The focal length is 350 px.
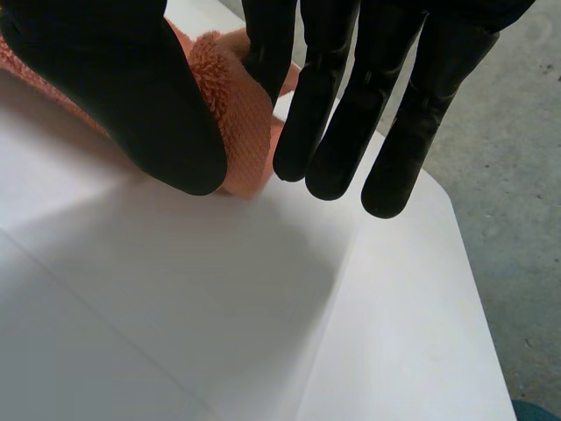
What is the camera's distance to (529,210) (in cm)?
53.9

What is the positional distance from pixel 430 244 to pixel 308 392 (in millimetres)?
235

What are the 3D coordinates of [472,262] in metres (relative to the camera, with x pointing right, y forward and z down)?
(0.337, 0.594, 0.095)

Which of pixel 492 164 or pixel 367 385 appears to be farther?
pixel 492 164

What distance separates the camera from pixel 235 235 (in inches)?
6.09

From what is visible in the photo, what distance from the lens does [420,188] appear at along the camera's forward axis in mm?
452

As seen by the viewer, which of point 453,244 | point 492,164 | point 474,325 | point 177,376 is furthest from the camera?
point 492,164

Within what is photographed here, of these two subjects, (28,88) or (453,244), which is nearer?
(28,88)

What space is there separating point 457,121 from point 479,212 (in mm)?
156

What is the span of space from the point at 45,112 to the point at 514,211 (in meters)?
0.627

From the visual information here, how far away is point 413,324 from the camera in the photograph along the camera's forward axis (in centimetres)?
19.7

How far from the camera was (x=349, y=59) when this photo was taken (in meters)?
0.547

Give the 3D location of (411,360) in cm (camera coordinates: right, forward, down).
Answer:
(6.8, 17.4, 7.7)

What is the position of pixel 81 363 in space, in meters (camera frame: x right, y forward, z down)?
(-0.050, 0.087, 0.040)

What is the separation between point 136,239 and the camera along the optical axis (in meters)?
0.121

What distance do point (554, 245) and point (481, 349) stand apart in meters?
0.435

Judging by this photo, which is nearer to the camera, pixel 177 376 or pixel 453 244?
pixel 177 376

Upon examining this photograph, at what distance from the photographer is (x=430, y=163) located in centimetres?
56.4

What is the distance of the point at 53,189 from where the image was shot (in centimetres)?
11.6

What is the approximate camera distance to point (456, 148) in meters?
0.543

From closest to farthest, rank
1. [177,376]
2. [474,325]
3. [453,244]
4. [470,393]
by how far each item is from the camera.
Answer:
[177,376] → [470,393] → [474,325] → [453,244]

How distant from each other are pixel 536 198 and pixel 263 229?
1.788 ft

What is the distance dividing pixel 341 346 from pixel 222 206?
8.2 centimetres
